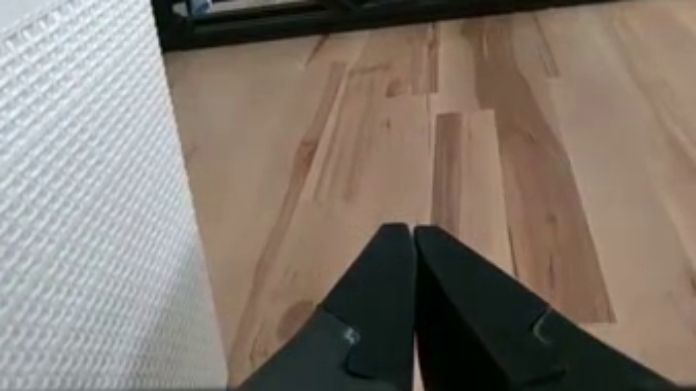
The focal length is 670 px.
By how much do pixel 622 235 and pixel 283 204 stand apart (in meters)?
0.210

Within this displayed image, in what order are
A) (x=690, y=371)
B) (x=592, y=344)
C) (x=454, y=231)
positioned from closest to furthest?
(x=592, y=344), (x=690, y=371), (x=454, y=231)

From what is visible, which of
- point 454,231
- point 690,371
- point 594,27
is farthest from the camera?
point 594,27

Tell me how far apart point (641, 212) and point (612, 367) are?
343 millimetres

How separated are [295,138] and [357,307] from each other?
45.8cm

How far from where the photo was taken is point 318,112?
0.561 metres

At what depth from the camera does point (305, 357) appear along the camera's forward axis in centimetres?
6.5

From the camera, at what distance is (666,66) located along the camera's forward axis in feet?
1.718

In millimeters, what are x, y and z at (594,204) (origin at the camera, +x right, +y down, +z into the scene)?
(143, 5, 389)

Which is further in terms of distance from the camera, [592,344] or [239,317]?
[239,317]

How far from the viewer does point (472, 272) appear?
3.38 inches

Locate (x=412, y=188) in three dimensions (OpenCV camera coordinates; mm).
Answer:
(42, -5, 436)

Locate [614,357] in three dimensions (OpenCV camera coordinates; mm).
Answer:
(26, 16, 66)

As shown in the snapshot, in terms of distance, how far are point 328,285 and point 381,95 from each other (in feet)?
0.798

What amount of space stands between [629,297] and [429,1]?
0.466 metres

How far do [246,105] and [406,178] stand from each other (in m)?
0.213

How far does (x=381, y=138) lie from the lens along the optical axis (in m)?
0.502

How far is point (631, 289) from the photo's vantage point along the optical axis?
0.329m

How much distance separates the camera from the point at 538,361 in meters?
0.064

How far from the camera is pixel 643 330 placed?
1.005ft

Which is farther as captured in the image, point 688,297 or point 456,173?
point 456,173

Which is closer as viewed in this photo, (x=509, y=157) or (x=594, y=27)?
(x=509, y=157)

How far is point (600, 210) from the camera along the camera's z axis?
1.261 feet
